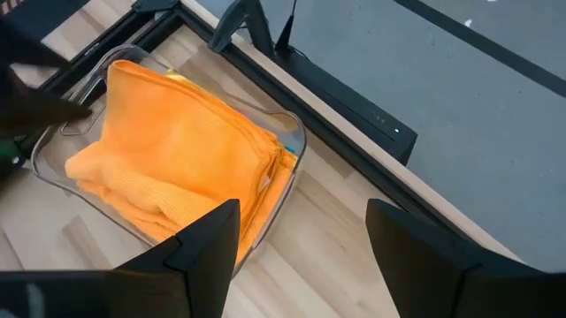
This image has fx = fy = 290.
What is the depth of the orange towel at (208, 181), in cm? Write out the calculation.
Actual span ≈ 20.2 cm
Edges: (104, 121), (268, 216)
Span in the image = √((268 − 104)² + (216 − 121)²) = 190 px
Depth = focal length × actual span / span in the image = 290 × 20.2 / 190 = 30.8 cm
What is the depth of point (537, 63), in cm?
118.8
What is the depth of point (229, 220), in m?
0.087
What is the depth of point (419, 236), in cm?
7.5
